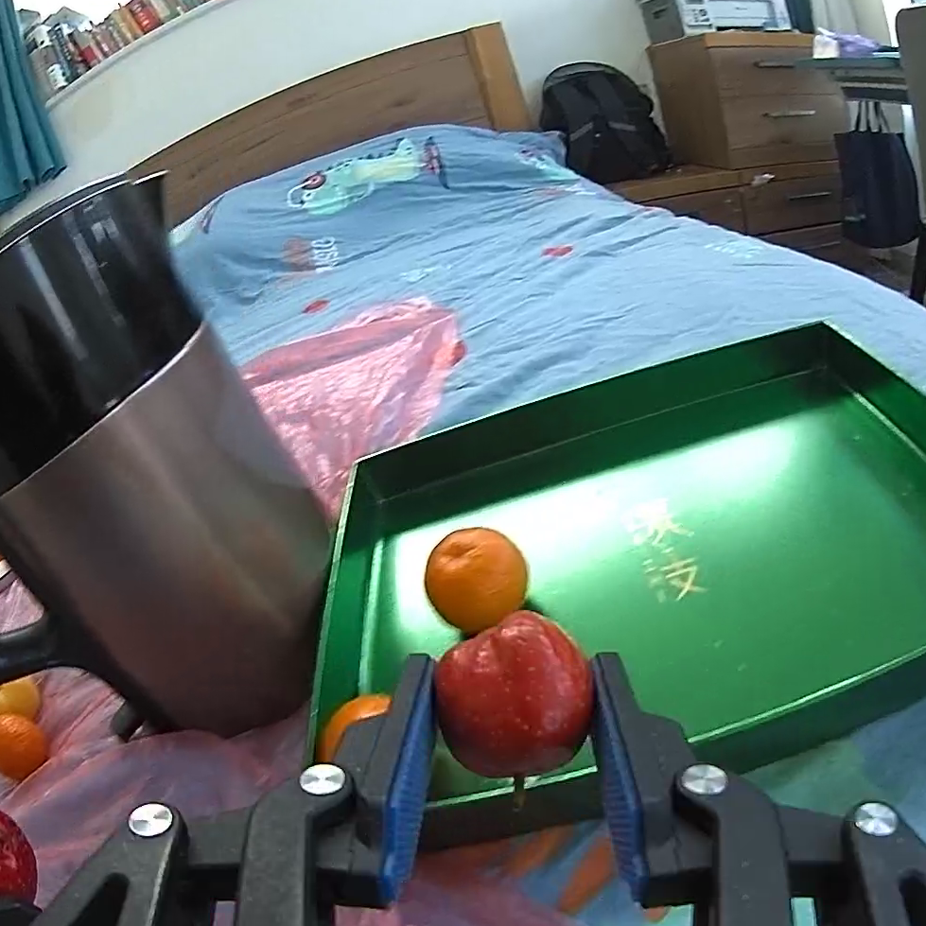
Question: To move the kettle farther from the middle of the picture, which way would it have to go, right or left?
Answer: left

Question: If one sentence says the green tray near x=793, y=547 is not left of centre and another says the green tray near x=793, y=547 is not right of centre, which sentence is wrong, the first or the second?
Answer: the second

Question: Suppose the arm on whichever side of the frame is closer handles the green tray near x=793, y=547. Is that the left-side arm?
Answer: no

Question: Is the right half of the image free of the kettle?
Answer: yes

